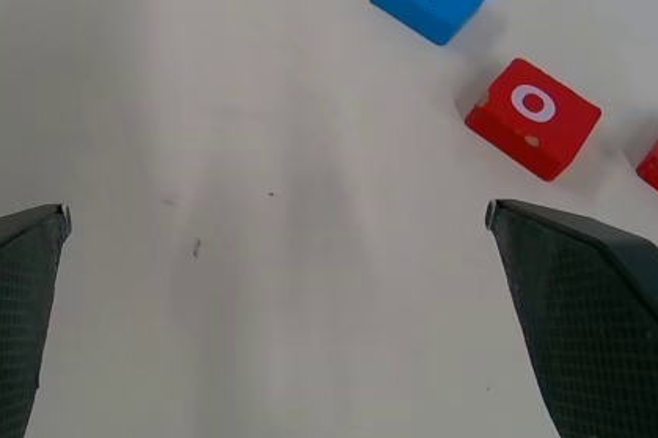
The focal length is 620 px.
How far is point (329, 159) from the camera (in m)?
0.176
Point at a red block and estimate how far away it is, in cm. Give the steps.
Position in the image: (531, 115)
Edge pixels: (491, 88), (578, 149)
Apparent size = √((578 - 491)² + (149 - 88)²) = 106 px
Real size ≈ 3.1 cm
Depth = focal length · real size / apparent size = 620 · 3.1 / 106 = 18.1 cm
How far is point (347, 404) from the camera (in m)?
0.138
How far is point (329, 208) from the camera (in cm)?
16.7
